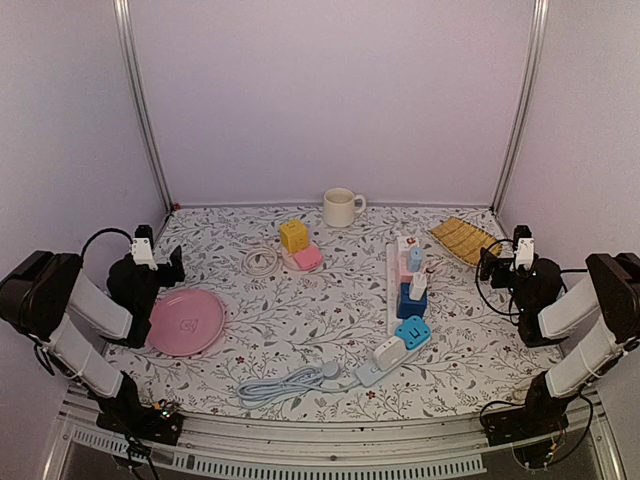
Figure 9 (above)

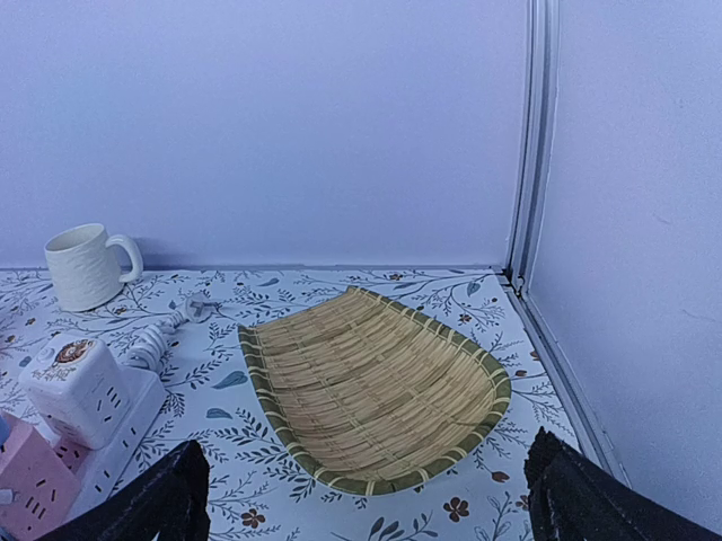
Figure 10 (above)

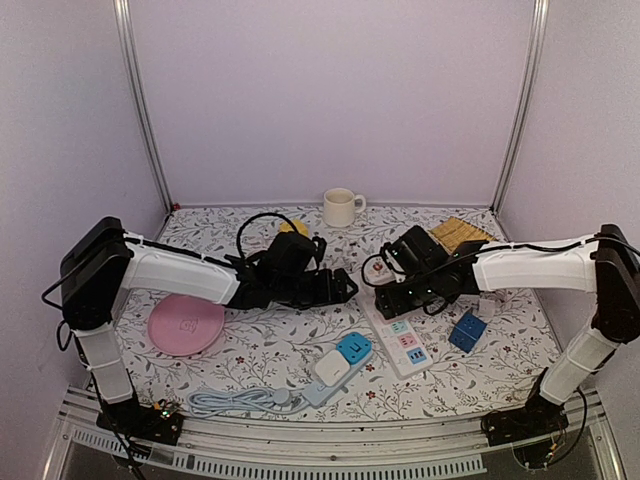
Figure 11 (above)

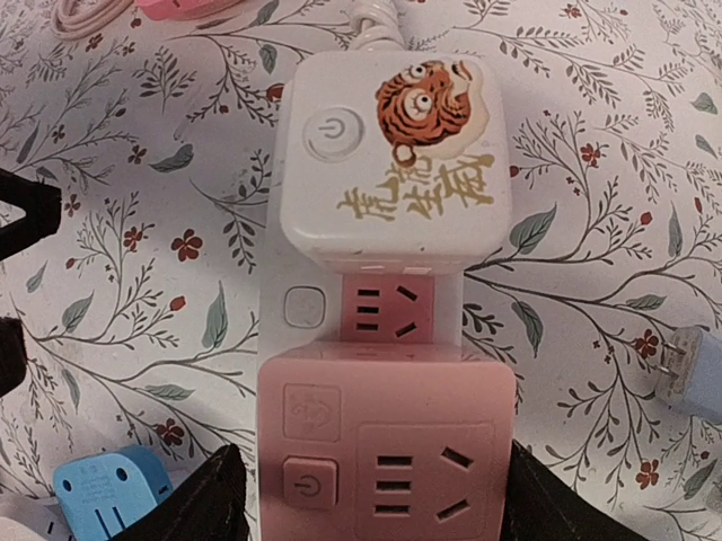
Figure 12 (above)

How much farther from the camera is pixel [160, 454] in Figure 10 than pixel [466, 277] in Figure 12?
6.3cm

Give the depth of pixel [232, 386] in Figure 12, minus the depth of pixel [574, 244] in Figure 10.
-19.4cm

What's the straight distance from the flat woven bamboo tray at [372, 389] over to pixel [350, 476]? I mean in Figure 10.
9.7cm

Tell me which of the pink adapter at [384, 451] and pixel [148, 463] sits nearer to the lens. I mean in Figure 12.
The pink adapter at [384, 451]

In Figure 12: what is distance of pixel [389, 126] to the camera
8.8cm

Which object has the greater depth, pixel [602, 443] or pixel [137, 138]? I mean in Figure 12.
Pixel [137, 138]

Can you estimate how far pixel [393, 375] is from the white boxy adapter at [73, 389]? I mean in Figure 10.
23.5cm

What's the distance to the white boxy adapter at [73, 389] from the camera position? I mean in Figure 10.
17.9cm

